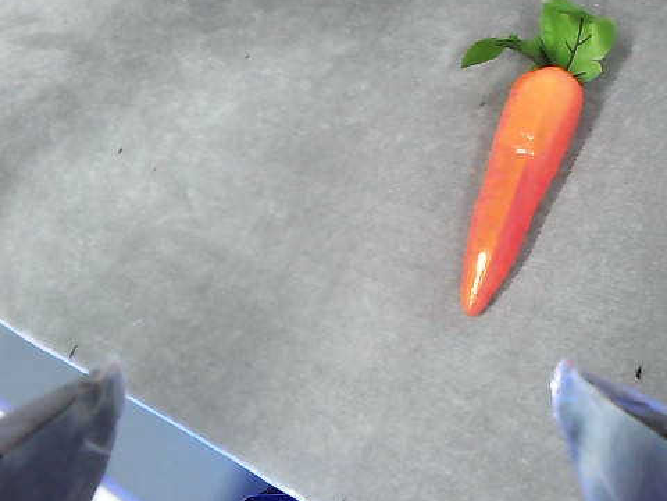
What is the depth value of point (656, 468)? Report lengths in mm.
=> 98 mm
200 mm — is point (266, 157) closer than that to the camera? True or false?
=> false
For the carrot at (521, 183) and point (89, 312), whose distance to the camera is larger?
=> point (89, 312)
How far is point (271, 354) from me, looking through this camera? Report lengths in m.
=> 0.375 m
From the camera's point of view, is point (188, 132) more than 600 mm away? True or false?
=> false
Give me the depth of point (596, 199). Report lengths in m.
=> 0.338 m
